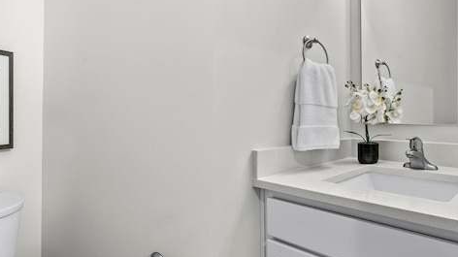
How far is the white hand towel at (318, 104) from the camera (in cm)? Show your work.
Opposite edges: (307, 58), (311, 150)
Physical size ~ 36.0 cm
Apparent size = sqrt((311 - 307)**2 + (150 - 58)**2) = 92 px
Focal length ~ 310 px
Distance from the camera = focal length * physical size / apparent size = 310 * 36.0 / 92 = 121.3 cm
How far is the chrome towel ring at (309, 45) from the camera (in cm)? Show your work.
Opposite edges: (304, 35), (304, 60)
Physical size ~ 10.3 cm
Apparent size = 60 - 35 = 25 px
Distance from the camera = focal length * physical size / apparent size = 310 * 10.3 / 25 = 127.7 cm
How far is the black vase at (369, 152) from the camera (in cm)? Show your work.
Opposite edges: (368, 141), (368, 164)
Physical size ~ 10.4 cm
Apparent size = 164 - 141 = 23 px
Distance from the camera = focal length * physical size / apparent size = 310 * 10.4 / 23 = 140.2 cm
